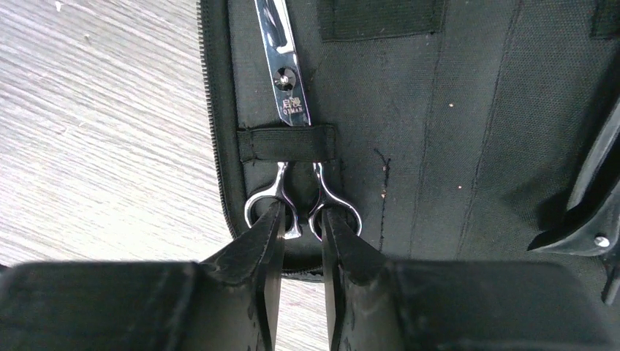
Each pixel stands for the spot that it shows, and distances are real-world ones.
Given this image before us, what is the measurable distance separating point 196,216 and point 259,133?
0.214 ft

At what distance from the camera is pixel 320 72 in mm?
121

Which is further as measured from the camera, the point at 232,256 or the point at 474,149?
the point at 474,149

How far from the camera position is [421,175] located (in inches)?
5.31

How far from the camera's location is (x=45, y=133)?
15.4 cm

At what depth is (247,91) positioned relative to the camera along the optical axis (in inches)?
5.09

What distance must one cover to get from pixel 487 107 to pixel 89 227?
210 mm

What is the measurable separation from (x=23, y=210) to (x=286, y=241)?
0.504ft

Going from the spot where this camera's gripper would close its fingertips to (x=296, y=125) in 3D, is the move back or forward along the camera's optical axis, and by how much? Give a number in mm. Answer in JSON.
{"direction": "back", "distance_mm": 23}

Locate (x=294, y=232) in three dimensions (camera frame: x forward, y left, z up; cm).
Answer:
(15.1, 0.8, -2.7)

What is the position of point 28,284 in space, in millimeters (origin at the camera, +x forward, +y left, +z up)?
(33, 30, -11)

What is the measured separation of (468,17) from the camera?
0.107 metres

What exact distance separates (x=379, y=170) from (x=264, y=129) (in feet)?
0.170

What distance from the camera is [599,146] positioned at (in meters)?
0.112

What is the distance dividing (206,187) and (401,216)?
0.095 meters

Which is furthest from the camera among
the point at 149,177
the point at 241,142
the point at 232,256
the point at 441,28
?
the point at 149,177

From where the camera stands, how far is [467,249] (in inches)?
5.86

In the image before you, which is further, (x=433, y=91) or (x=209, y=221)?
(x=209, y=221)

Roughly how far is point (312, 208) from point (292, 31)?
0.074 meters

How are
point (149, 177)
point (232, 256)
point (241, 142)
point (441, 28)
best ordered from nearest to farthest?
point (232, 256), point (441, 28), point (241, 142), point (149, 177)

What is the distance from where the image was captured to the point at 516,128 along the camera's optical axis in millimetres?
119

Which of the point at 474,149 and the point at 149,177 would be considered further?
the point at 149,177

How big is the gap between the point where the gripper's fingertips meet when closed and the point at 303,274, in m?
0.039

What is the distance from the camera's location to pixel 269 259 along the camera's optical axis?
9.6 centimetres

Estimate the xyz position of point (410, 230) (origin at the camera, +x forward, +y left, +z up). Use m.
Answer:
(0.149, -0.047, -0.026)

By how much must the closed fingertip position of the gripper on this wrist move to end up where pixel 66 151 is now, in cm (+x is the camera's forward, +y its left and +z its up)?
(0.8, 12.1, 2.9)

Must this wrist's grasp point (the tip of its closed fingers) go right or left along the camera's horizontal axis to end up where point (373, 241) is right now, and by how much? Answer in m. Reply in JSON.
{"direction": "right", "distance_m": 0.033}
